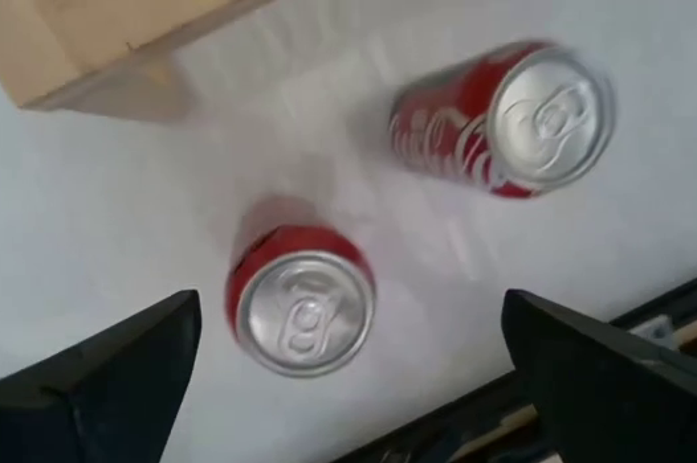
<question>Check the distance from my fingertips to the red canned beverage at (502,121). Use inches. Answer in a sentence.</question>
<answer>The distance separating the red canned beverage at (502,121) from the fingertips is 4 inches.</answer>
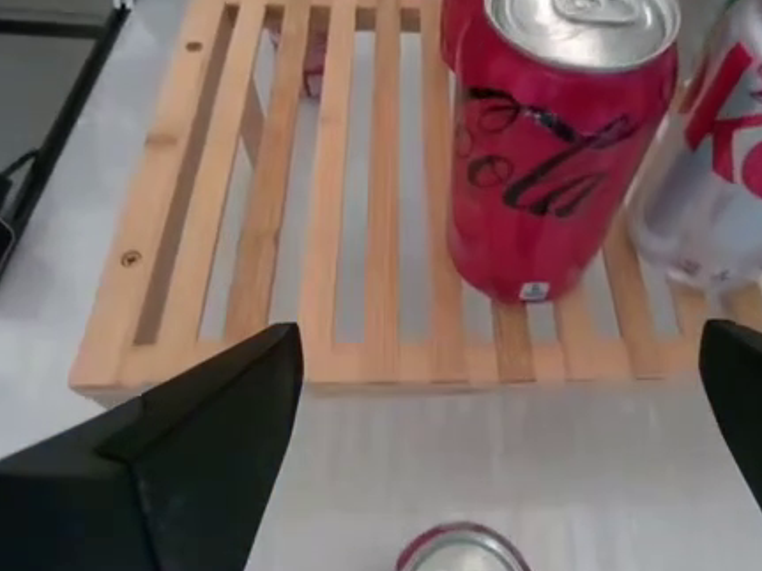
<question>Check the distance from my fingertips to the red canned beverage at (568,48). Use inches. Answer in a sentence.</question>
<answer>The distance separating the red canned beverage at (568,48) from the fingertips is 3 inches.</answer>
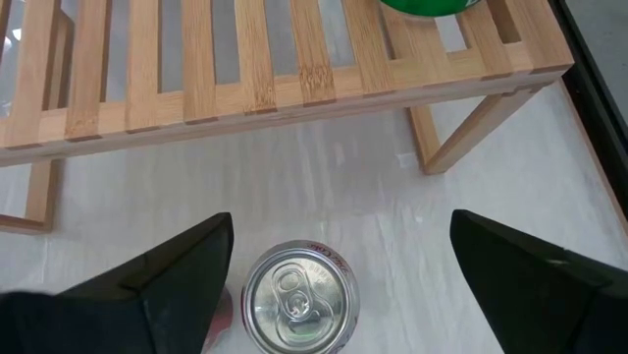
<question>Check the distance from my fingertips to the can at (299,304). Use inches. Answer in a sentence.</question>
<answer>The distance separating the can at (299,304) from the fingertips is 3 inches.</answer>
